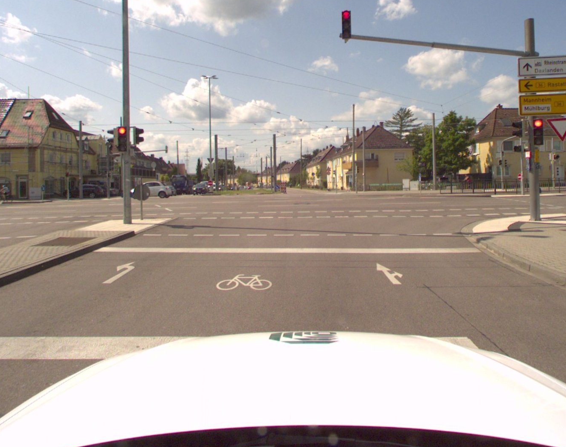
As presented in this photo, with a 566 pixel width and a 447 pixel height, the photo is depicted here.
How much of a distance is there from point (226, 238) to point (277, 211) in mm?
7119

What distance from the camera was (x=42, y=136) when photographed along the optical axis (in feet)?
163

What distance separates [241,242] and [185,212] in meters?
8.89

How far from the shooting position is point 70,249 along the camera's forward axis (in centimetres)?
837

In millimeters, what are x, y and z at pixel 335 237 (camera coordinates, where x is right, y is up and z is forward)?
(1361, -313, 10549)

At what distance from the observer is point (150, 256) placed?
823 cm

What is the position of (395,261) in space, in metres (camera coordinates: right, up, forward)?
(2.08, -0.67, 7.57)

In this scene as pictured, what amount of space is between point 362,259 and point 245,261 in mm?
2177

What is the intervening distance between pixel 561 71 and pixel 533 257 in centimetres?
808

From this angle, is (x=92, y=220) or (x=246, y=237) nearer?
(x=246, y=237)

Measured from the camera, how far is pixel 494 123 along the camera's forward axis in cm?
4840

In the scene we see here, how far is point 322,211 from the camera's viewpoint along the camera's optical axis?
1717 cm

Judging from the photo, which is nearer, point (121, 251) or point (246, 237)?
point (121, 251)

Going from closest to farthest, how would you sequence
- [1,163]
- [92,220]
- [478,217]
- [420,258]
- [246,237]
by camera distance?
[420,258]
[246,237]
[478,217]
[92,220]
[1,163]

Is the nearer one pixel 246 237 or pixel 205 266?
pixel 205 266

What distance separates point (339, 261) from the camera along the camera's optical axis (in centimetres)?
769

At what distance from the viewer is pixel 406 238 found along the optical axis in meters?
10.4

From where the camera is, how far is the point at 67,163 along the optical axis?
182ft

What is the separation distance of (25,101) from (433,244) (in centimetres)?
5904

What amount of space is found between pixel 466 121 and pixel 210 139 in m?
30.2

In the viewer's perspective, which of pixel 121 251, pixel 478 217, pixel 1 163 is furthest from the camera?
pixel 1 163

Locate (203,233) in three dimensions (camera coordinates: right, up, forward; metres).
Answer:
(-2.13, -0.23, 11.39)

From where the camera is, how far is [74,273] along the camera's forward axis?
6.85m
